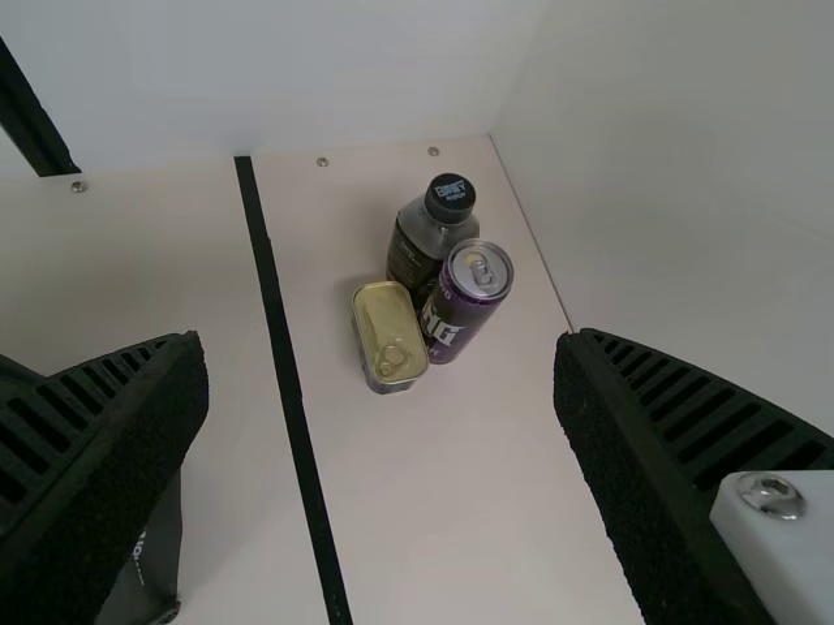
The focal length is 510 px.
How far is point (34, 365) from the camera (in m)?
0.449
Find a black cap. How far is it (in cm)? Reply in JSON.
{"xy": [450, 195], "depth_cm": 41.0}
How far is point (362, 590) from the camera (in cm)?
42.4
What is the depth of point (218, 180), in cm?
56.6
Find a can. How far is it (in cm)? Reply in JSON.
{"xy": [476, 274], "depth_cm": 40.1}
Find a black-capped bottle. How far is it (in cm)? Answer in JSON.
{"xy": [435, 220], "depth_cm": 42.1}
